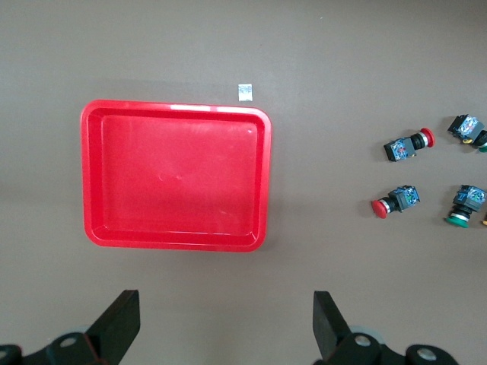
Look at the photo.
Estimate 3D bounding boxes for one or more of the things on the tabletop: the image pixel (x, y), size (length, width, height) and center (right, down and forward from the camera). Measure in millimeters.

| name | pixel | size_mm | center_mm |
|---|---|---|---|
| red plastic tray | [156, 175] | [328, 262, 34] | [-121, -8, 543] |

